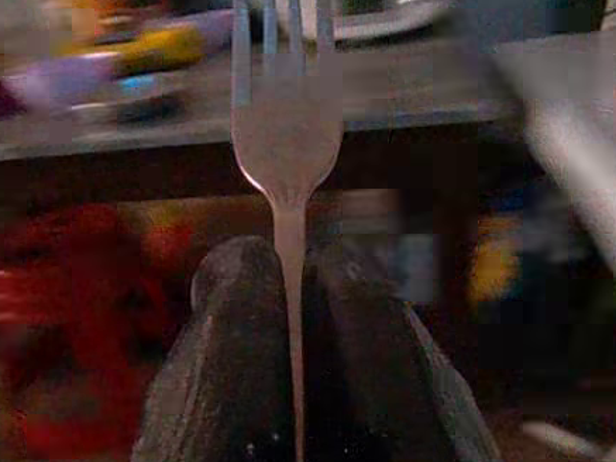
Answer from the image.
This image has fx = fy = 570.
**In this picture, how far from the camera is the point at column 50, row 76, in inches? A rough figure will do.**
~29 in

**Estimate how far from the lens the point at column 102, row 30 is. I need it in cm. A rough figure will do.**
~109 cm

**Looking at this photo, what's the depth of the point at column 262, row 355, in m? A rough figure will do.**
~0.06 m

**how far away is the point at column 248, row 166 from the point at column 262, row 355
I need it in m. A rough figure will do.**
~0.05 m

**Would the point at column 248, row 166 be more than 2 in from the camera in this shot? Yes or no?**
Yes

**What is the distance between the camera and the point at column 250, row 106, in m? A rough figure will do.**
~0.12 m

